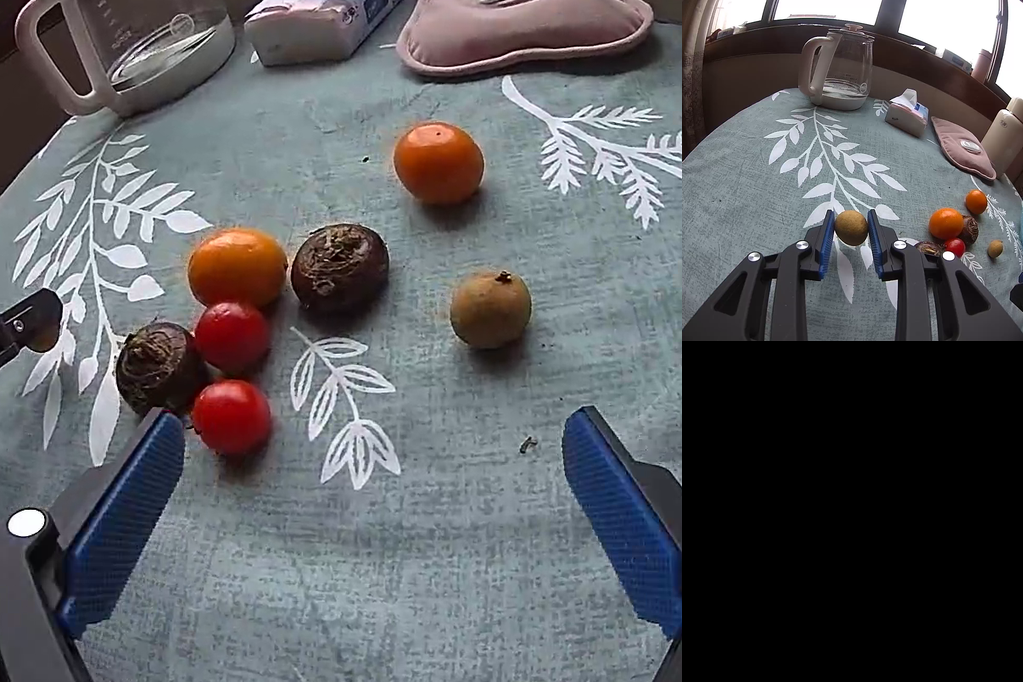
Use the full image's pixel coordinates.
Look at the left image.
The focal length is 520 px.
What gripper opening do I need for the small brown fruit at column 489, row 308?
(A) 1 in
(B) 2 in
A
